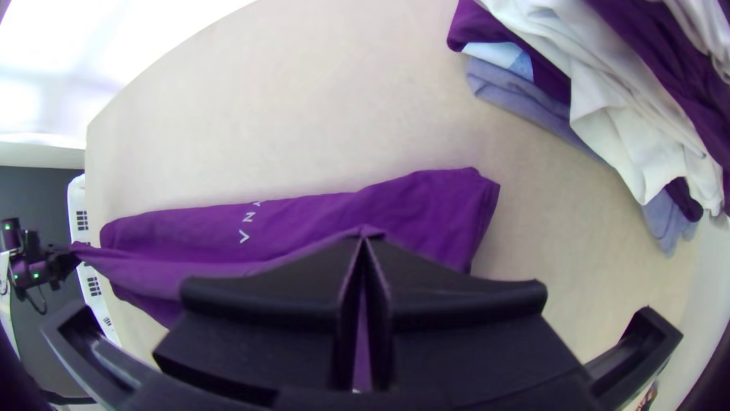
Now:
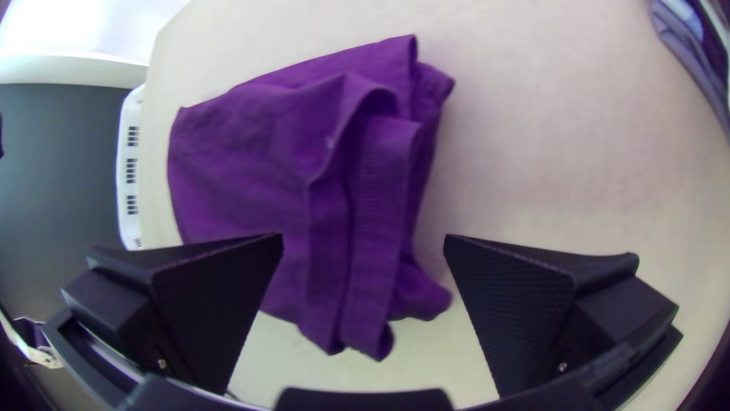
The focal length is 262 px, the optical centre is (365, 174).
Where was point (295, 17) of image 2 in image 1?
[186, 140]
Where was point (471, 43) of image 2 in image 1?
[295, 160]
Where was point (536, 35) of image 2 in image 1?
[342, 141]
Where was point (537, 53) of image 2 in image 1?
[343, 158]
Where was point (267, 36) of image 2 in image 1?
[170, 155]
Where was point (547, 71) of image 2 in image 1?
[351, 172]
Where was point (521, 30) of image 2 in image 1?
[330, 140]
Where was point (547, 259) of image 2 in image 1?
on the gripper
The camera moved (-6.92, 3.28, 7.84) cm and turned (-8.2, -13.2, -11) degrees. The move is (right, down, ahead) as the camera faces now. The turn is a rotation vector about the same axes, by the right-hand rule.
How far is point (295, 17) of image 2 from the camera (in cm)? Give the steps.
In image 1: (186, 140)
Lens distortion: too large to triangulate
Estimated depth ≈ 20.4 cm
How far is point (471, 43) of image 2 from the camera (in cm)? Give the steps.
In image 1: (295, 160)
Lens distortion: too large to triangulate
Estimated depth ≈ 13.9 cm
